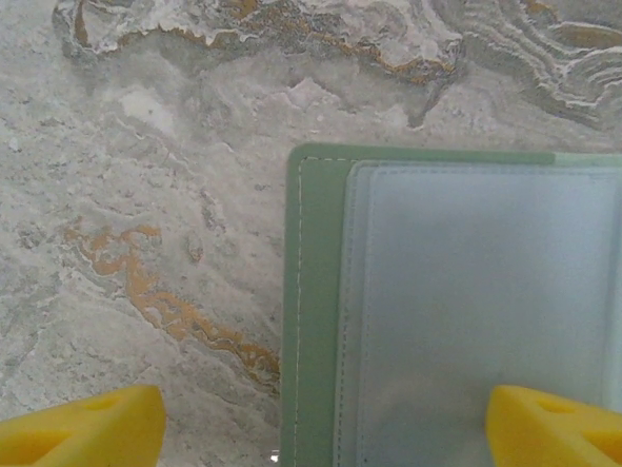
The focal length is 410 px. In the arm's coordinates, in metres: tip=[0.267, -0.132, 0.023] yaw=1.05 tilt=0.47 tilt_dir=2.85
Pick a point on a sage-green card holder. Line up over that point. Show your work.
Sage-green card holder: pixel (450, 274)
Spot straight below the gripper: (327, 398)
Error right in the image: about 0.028 m
Error up in the image: about 0.030 m
Image right, in the arm's axes = (cos(yaw), sin(yaw)) = (cos(1.05), sin(1.05)) = (0.498, 0.867)
Image up, in the arm's axes = (-sin(yaw), cos(yaw)) = (-0.867, 0.498)
Move = error right * image right + error up * image up = 0.028 * (0.498, 0.867) + 0.030 * (-0.867, 0.498) = (-0.012, 0.039) m
Target = tip + move = (0.267, -0.132) + (-0.012, 0.039) = (0.255, -0.093) m
Distance to move = sqrt((-0.012)^2 + 0.039^2) = 0.041 m
Lined up before moving (within 0.02 m)? 0.041 >= 0.02, so no
